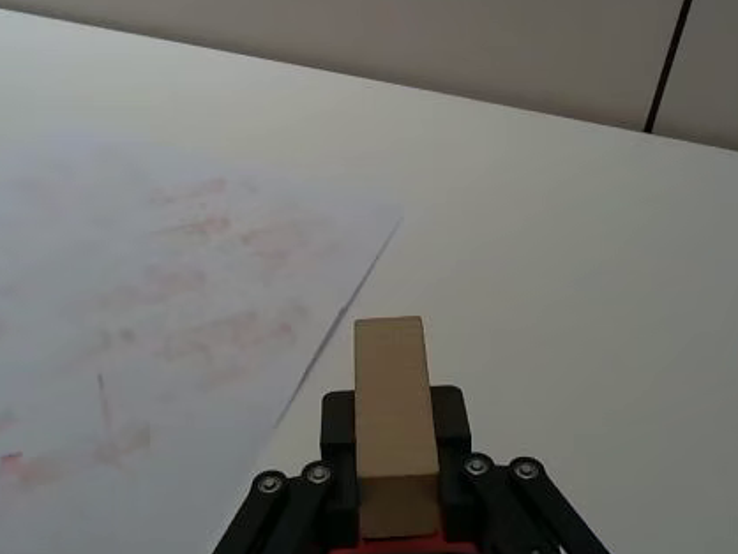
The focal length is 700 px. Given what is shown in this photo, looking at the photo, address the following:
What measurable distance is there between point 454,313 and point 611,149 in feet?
0.568

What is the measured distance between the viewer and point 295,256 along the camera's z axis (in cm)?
32.0

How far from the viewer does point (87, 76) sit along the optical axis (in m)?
0.441

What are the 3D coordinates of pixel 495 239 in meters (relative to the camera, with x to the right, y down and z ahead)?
(0.061, -0.019, 0.337)

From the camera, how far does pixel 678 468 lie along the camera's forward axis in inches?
9.66

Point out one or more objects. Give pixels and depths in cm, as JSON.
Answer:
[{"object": "small pale wooden block", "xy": [392, 417], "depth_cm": 16.2}, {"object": "white paper", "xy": [39, 286], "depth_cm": 29.7}]

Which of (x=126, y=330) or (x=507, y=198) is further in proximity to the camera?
(x=507, y=198)

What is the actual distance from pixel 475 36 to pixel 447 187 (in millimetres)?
118

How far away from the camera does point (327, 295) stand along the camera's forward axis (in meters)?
0.302

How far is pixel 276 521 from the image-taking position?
0.465ft

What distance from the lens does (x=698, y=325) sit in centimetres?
29.8

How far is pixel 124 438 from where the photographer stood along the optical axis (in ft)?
0.800

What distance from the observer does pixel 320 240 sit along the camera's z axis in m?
0.330

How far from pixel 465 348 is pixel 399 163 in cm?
13.7

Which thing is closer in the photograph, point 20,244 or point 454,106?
point 20,244

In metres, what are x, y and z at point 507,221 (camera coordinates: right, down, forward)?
(0.070, -0.028, 0.348)

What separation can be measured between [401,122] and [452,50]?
0.063 metres

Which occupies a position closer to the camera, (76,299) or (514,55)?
(76,299)
